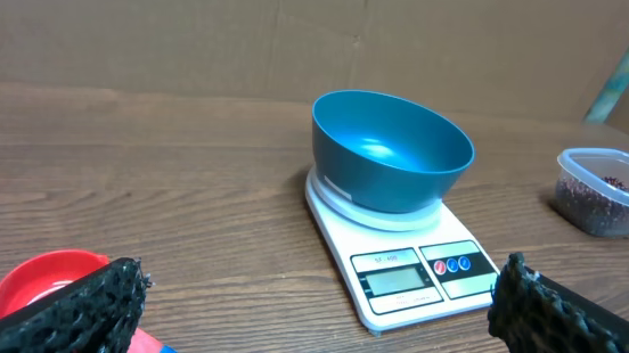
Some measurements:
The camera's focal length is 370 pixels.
Measured at the fingertips, my distance to the blue bowl at <393, 153> is 366 mm.
The image puts the white scale at <418, 269> at a depth of 326 mm.
The lateral move that lines the hand up with the white scale at <418, 269> is 83 mm right.
